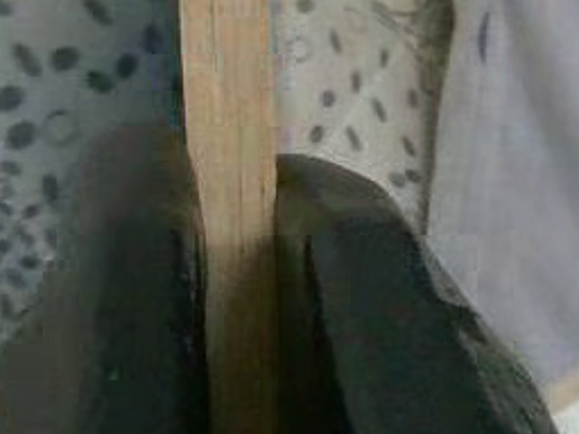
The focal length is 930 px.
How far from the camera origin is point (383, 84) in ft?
0.985

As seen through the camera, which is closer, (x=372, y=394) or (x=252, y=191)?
(x=372, y=394)

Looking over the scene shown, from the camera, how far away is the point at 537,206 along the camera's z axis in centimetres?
30.8

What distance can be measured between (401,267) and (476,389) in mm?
12

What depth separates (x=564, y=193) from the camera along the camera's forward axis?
0.993 ft

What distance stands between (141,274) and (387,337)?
18 mm

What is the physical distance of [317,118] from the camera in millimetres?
269

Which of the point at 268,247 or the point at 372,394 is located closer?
the point at 372,394

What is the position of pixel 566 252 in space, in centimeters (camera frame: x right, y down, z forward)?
(8.3, 1.0, 29.9)

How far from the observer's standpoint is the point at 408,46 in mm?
318

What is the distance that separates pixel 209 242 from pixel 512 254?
237 mm

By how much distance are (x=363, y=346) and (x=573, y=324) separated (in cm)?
24.1

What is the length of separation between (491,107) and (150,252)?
0.896 feet

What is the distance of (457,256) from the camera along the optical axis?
312 mm

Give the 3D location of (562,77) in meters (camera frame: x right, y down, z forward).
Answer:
(0.087, -0.046, 0.309)

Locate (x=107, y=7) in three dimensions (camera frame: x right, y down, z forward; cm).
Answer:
(-4.1, -4.7, 20.2)

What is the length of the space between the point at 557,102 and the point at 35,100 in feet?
0.615

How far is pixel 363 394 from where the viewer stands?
0.214ft

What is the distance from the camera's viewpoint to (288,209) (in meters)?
0.082

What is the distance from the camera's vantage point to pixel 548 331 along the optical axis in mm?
298
